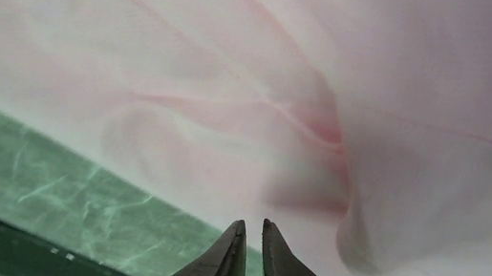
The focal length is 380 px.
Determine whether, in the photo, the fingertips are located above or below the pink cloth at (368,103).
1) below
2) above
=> 1
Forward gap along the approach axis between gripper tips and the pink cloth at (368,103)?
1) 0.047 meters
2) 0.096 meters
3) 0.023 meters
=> 3
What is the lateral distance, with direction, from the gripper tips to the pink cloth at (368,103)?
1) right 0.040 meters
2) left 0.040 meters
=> 1
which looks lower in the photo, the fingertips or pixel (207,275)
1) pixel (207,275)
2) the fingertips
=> 1
